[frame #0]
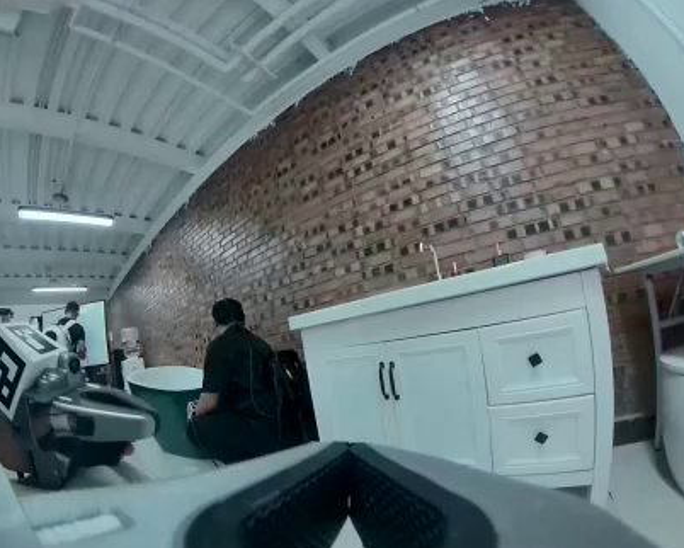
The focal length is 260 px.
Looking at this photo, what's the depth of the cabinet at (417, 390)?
Maybe 28.1 inches.
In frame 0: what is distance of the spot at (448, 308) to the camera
Maybe 27.4 inches.
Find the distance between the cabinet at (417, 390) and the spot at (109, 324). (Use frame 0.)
Around 266.2 inches, point to point.
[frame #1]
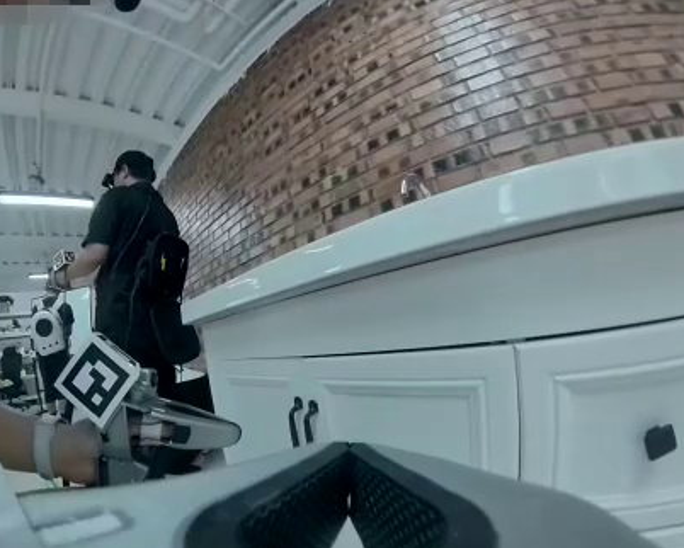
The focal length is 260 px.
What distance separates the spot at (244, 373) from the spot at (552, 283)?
Roughly 20.0 inches.
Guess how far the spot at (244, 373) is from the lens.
The camera is 18.4 inches from the spot at (244, 373).
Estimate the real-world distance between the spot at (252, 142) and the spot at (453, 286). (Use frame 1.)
roughly 57.7 inches
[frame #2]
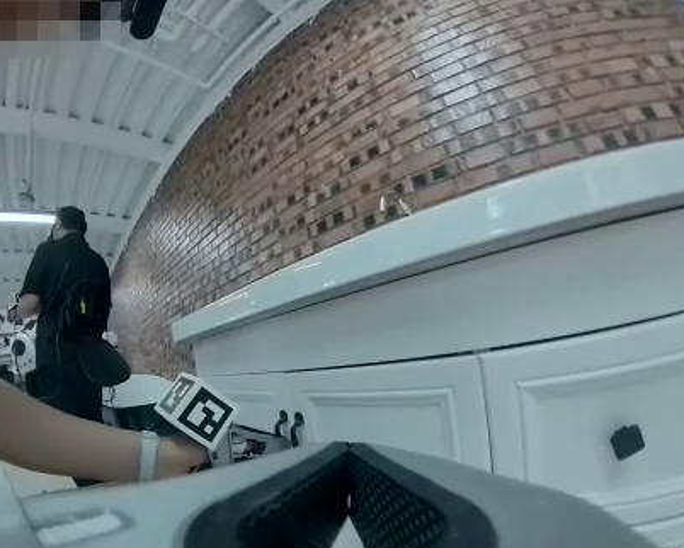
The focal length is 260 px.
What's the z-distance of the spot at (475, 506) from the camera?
Somewhere near 1.8 inches.
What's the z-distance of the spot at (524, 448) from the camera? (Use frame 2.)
7.3 inches.
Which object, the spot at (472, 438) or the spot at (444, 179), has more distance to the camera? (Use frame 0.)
The spot at (444, 179), by depth.
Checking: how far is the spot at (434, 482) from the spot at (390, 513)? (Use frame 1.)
Around 0.7 inches.
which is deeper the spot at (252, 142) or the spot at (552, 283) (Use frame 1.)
Probably the spot at (252, 142).
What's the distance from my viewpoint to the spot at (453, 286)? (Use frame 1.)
I'd estimate 9.8 inches.
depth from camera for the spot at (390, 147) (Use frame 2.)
33.7 inches, roughly.
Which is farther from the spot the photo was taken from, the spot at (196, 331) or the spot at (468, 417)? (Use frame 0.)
The spot at (196, 331) is further.
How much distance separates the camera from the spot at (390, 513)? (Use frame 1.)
Roughly 2.4 inches.
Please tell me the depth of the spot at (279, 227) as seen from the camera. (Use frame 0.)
I'd say 70.2 inches.
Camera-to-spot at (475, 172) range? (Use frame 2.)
The spot at (475, 172) sits about 27.1 inches away.
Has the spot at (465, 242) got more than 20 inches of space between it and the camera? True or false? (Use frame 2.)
false
